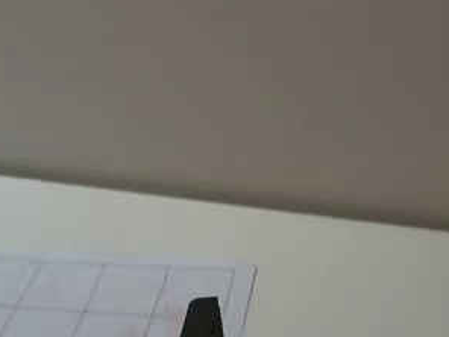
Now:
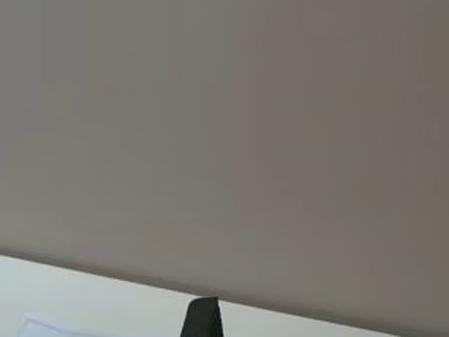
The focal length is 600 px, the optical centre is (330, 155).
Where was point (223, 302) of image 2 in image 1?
[173, 200]
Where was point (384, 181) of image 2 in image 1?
[375, 33]
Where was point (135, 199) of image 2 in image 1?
[36, 77]
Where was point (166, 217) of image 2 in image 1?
[81, 99]
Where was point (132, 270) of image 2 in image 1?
[51, 167]
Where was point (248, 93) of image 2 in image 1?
out of view
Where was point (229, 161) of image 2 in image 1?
[156, 17]
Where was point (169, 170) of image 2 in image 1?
[74, 35]
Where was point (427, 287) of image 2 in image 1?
[432, 167]
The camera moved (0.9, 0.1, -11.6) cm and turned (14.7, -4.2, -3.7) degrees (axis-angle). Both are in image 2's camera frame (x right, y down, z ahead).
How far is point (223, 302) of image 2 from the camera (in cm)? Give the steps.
Match in image 1: (173, 200)
Lens distortion: small
Corrected for the turn = (173, 200) rotated by (-14.7, 4.2, 3.7) degrees = (205, 350)
Disparity in y = 350 - 302 = 48 px
Pixels from centre = 350 - 155 = 195 px
Depth = (focal length * move down - pixels from centre * move ahead) / disparity = (600 * 0.1 - 195 * (-11.6)) / 48 = (60 - (-2262)) / 48 = 2322 / 48 = 48.4 cm
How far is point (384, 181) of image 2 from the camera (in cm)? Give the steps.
Match in image 1: (375, 33)
Lens distortion: small
Corrected for the turn = (375, 33) rotated by (-14.7, 4.2, 3.7) degrees = (421, 193)
Disparity in x = 421 - 384 = 37 px
Pixels from centre = 421 - 330 = 91 px
Depth = (focal length * move right - pixels from centre * move ahead) / disparity = (600 * 0.9 - 91 * (-11.6)) / 37 = (540 - (-1055.6)) / 37 = 1595.6 / 37 = 43.1 cm
